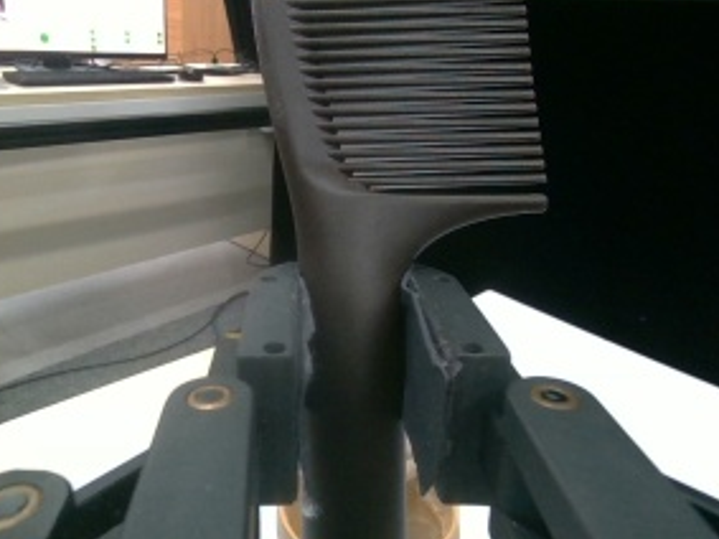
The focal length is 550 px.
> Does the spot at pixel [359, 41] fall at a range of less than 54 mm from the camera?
no
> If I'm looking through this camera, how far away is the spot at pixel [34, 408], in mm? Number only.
1274
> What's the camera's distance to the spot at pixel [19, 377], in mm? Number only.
1368
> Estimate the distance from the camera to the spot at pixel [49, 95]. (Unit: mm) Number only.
1159
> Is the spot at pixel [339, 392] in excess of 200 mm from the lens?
no
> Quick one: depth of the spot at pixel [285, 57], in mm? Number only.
92
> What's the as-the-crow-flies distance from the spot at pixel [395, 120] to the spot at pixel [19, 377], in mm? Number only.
1597
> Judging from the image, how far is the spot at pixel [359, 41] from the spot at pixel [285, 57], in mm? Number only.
12
